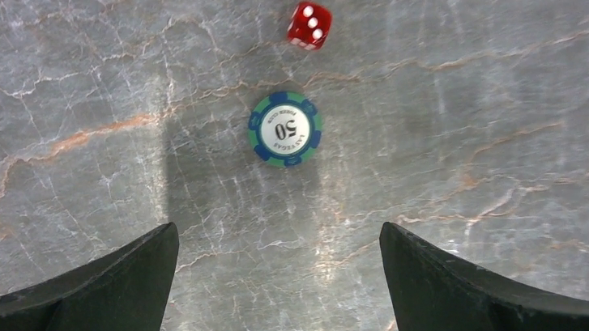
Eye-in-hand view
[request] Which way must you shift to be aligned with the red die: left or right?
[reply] right
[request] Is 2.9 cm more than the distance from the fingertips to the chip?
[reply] no
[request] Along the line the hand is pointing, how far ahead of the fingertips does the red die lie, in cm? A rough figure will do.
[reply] 8 cm
